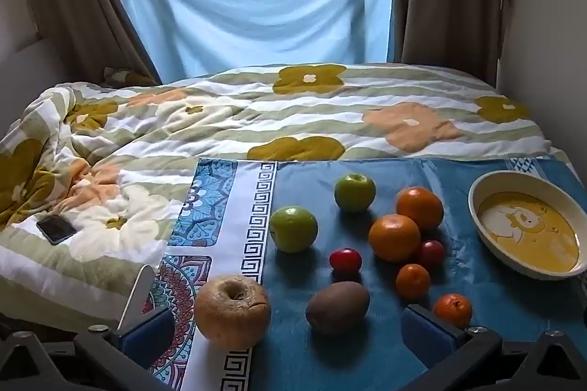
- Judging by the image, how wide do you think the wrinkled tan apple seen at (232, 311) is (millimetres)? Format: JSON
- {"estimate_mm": 67}
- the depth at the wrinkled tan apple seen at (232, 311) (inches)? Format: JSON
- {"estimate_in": 11.5}
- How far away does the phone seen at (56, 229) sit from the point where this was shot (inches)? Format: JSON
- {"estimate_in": 30.5}
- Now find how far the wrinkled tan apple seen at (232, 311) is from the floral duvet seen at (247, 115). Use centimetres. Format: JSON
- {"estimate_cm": 93.2}
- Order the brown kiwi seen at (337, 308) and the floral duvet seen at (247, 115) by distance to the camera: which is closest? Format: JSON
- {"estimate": "brown kiwi"}
